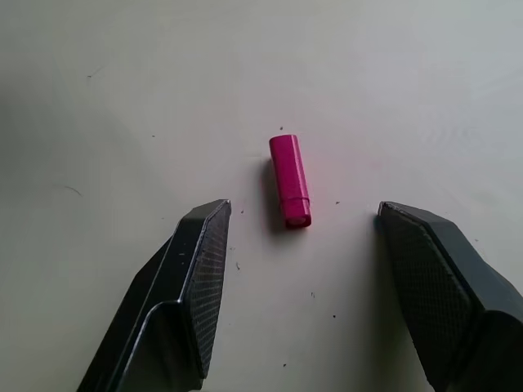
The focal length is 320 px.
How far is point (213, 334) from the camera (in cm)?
7.7
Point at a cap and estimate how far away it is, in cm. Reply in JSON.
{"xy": [289, 180], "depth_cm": 10.0}
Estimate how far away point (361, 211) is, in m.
0.10
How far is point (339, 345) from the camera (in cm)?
8.6
